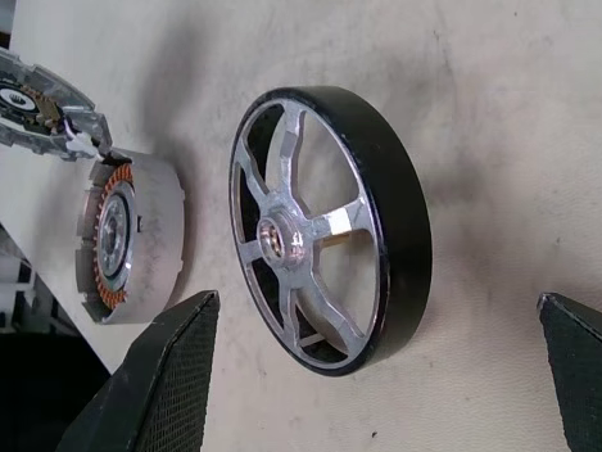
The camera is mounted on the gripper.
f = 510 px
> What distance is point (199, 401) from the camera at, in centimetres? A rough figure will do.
9 centimetres.
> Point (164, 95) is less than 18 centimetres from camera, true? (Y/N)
N.
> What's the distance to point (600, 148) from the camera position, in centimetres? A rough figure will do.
11 centimetres.
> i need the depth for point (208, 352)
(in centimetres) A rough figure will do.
10 centimetres.
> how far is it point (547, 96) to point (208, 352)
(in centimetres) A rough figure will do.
9 centimetres.
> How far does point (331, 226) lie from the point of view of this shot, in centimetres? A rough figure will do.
13 centimetres.
